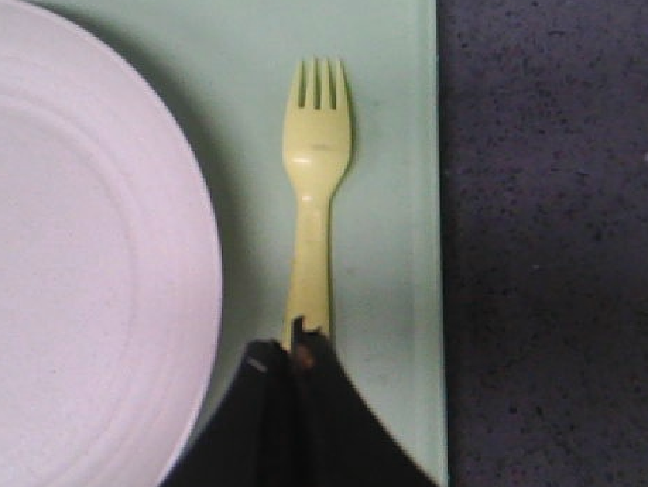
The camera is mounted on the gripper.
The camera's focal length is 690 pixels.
How far off is point (140, 301) from whoever took this picture (millimeters)? Reply in plain English.
Along the camera's viewing axis, point (140, 301) is 258 mm out.
Please tell me the depth of point (260, 244) as seen from the camera. In millimeters, please. Reply in plain English.
In this image, the depth of point (260, 244) is roughly 261 mm.
Taking 50 mm as the threshold, is point (370, 425) beyond it from the camera?
Yes
depth of point (129, 366)
In millimeters, please. Reply in plain English.
The scene depth at point (129, 366) is 256 mm.
Quick sanity check: point (599, 170) more than 200 mm out from the camera?
Yes
